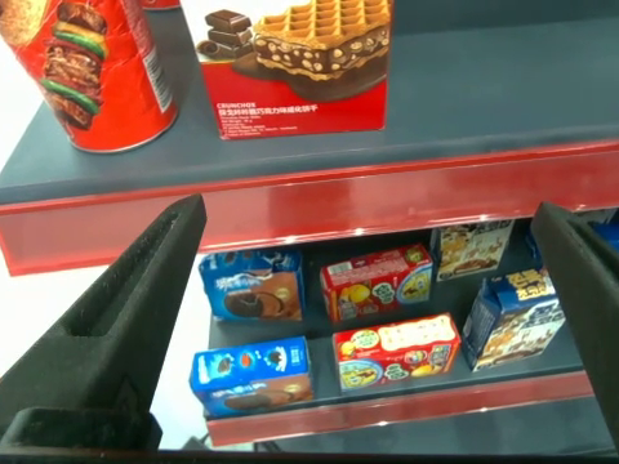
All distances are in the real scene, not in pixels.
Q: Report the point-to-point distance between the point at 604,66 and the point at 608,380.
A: 27.5 cm
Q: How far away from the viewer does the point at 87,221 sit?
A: 23.3 cm
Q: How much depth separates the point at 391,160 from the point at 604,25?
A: 8.5 cm
